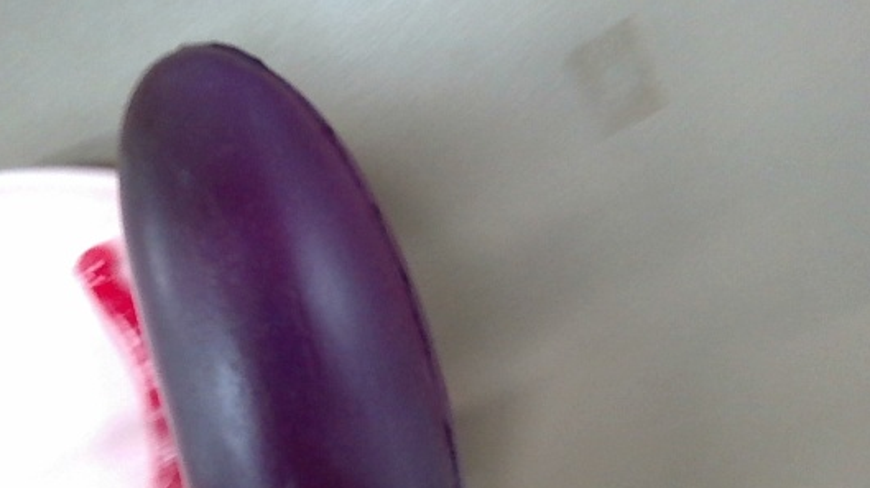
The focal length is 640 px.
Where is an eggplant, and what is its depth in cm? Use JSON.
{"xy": [291, 344], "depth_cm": 7.8}
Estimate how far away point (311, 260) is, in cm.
7.9
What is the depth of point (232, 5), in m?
0.173
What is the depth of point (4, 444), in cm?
19.6
